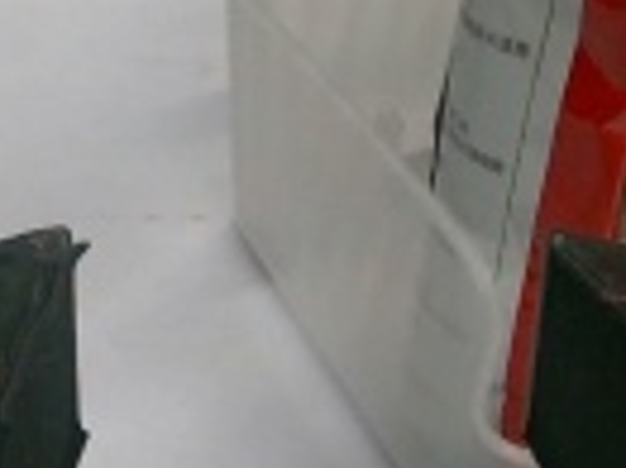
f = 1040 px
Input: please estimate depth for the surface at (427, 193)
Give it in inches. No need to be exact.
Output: 8 in
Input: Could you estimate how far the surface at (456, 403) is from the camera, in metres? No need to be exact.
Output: 0.21 m
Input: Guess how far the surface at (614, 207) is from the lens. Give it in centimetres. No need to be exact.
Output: 18 cm
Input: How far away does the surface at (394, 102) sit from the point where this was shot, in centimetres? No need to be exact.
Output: 32 cm
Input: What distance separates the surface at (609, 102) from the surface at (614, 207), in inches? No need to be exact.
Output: 1 in
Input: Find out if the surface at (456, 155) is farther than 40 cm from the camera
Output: no
